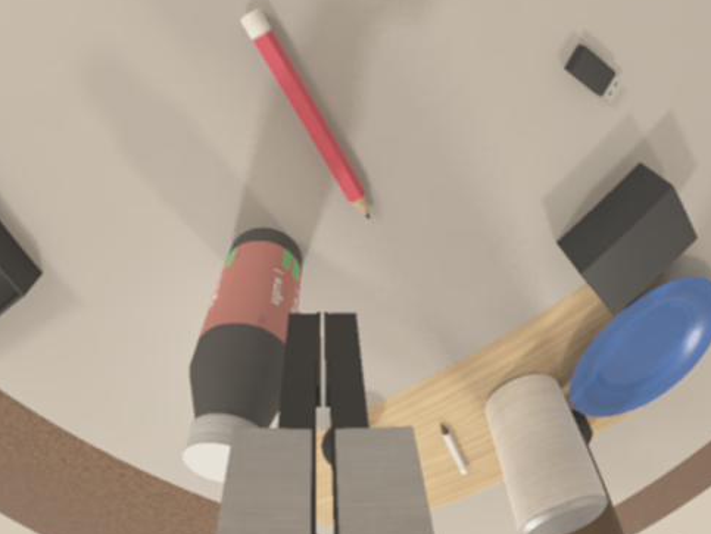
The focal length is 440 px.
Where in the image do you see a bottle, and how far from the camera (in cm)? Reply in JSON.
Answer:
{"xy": [242, 346], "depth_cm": 16.6}

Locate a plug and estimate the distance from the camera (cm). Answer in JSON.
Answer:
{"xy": [593, 72], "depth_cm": 18.9}

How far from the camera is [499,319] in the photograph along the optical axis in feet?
0.96

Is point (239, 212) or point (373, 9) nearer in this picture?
point (373, 9)

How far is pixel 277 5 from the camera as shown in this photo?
0.18 meters

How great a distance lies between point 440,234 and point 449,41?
109 mm

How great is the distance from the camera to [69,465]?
1.87 meters

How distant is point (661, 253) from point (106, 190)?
33.5cm

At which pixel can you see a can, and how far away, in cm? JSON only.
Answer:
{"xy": [543, 458], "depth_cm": 26.1}

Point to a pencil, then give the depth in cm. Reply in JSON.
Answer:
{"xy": [305, 108], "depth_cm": 19.7}

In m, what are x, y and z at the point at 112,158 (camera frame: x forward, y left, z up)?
(0.214, 0.136, 0.060)

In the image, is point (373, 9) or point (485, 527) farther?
point (485, 527)

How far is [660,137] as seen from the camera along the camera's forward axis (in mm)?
219

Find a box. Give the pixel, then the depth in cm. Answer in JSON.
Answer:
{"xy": [629, 237], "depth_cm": 21.4}

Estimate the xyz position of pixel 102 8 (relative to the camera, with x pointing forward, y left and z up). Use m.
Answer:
(0.166, 0.128, 0.129)

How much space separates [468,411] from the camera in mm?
350

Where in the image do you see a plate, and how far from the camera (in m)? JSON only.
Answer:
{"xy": [648, 347], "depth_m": 0.320}

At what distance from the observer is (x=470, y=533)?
0.53 meters

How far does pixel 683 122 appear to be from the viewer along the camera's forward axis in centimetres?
21.3

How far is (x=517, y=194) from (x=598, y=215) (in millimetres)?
56

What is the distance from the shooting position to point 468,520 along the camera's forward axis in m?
0.50

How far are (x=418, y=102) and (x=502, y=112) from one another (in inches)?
1.81

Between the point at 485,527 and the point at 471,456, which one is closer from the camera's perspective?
the point at 471,456
